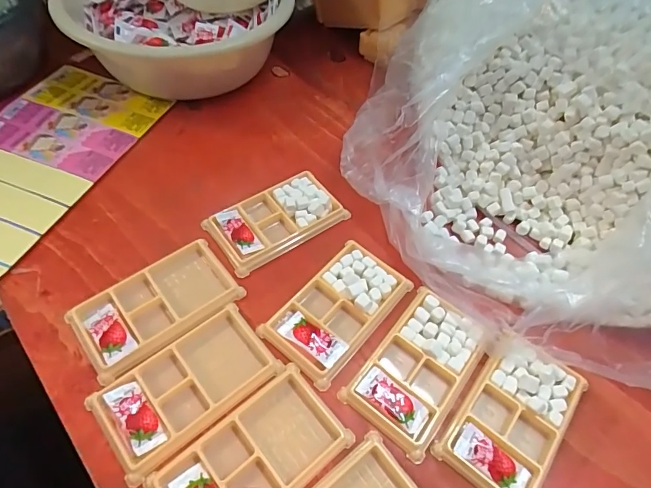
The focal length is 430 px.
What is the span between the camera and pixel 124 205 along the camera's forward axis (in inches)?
18.30

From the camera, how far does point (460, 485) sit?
1.079ft

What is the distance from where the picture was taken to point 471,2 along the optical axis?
0.464 meters

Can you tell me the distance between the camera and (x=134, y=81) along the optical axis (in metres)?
0.529

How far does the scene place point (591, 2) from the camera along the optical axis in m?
0.455

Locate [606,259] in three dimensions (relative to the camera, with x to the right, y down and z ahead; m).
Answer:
(0.268, 0.014, 0.410)

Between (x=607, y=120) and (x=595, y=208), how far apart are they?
90mm

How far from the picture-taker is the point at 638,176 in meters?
0.427

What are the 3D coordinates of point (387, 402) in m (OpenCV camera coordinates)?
(0.050, 0.129, 0.348)

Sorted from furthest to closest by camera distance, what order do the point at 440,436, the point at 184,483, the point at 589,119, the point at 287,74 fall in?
the point at 287,74 → the point at 589,119 → the point at 440,436 → the point at 184,483

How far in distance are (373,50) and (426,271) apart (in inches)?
14.63

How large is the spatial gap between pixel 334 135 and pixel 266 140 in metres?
0.086

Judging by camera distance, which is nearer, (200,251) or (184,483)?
(184,483)

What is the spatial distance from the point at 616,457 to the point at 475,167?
29.8 centimetres

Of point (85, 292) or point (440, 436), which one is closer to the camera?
point (440, 436)

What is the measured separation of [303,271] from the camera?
42.5 cm

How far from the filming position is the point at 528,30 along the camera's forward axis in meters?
0.469

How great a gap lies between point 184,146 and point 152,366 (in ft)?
0.908

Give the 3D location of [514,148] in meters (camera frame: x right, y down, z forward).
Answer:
(0.205, -0.104, 0.466)

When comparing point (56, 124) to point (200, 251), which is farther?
point (56, 124)

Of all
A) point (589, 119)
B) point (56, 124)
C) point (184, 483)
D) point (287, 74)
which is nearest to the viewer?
point (184, 483)

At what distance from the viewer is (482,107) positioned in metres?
0.479

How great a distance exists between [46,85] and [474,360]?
0.605 metres
